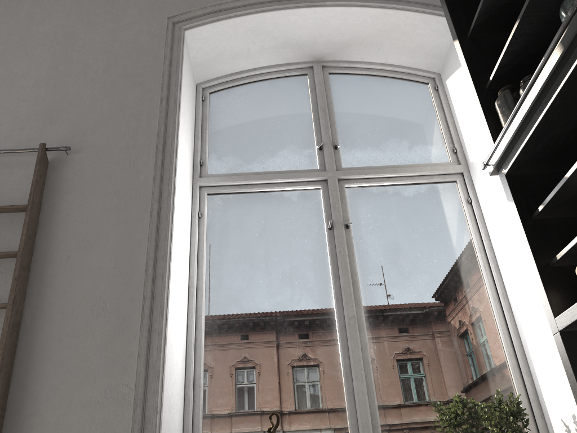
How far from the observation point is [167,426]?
83.4 inches

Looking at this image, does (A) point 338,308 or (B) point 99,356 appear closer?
(B) point 99,356

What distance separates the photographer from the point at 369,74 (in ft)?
12.2

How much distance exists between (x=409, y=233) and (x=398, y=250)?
0.46ft

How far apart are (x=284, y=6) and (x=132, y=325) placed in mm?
2289

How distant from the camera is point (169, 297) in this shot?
230 cm

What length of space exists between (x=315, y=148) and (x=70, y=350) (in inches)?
77.2

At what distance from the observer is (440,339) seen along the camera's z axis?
2.72 m

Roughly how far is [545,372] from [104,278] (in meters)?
2.17

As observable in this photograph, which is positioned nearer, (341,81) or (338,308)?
(338,308)

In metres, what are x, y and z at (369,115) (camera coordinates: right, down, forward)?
(0.58, -0.75, 3.53)

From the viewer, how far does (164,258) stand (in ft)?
7.81

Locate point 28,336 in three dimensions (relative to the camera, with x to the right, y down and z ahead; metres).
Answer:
(-1.14, 0.51, 2.20)

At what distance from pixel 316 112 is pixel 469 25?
1.18 metres

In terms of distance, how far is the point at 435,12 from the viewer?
3303 mm

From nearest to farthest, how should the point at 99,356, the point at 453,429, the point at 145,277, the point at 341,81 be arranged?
the point at 99,356, the point at 145,277, the point at 453,429, the point at 341,81

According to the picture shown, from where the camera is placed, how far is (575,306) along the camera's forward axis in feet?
5.63

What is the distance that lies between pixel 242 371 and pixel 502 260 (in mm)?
1575

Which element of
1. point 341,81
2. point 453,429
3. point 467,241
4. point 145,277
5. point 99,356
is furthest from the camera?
point 341,81

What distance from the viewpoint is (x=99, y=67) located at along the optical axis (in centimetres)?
304

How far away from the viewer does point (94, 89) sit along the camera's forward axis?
9.68 ft

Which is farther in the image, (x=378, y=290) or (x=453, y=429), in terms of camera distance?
(x=378, y=290)

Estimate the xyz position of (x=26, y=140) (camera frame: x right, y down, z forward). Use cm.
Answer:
(-144, -44, 276)
